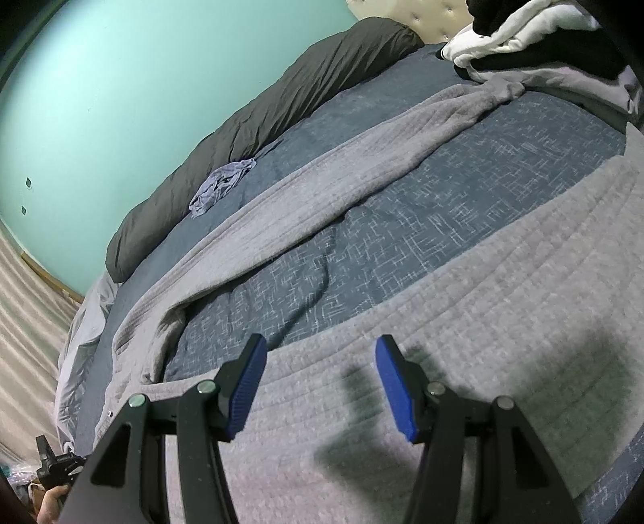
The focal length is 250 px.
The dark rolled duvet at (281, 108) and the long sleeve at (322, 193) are sixty-six centimetres apart.
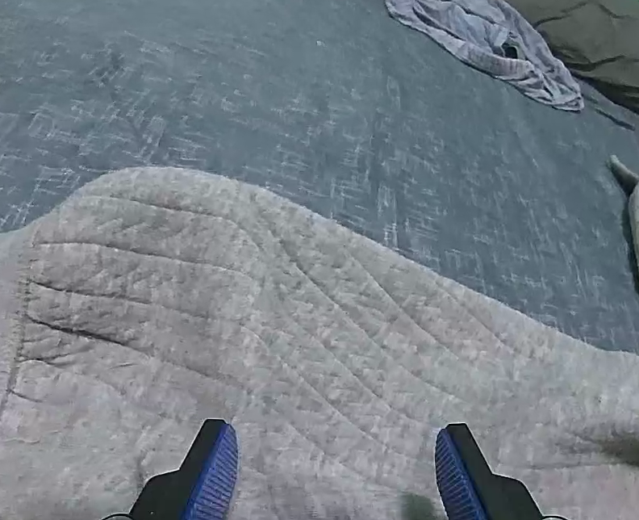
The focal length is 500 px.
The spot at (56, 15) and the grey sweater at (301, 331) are thirty-five centimetres apart.
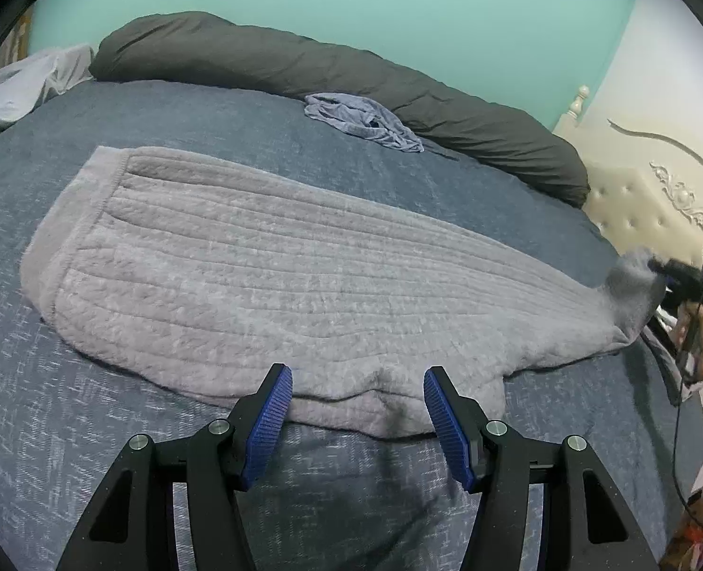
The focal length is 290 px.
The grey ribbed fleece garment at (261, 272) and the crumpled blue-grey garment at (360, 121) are fifty-five centimetres apart.
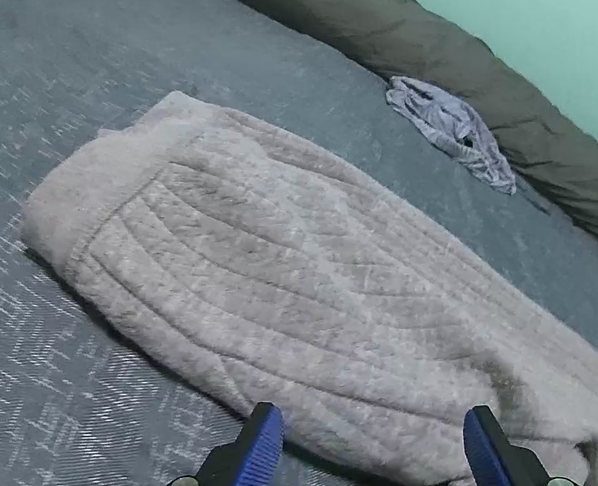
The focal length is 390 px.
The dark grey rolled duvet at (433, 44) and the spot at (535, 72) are forty-four centimetres apart.
